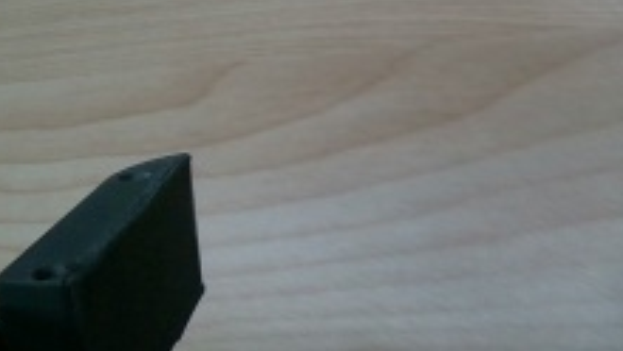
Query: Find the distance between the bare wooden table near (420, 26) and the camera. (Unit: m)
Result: 0.156 meters
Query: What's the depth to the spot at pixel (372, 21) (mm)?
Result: 163 millimeters
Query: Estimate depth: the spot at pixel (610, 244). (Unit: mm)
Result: 113 millimeters
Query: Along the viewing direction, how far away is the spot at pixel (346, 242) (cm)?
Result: 13.6 centimeters
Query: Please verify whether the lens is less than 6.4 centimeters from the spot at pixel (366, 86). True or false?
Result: false
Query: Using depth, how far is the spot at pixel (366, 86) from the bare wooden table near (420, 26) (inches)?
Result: 0.8 inches
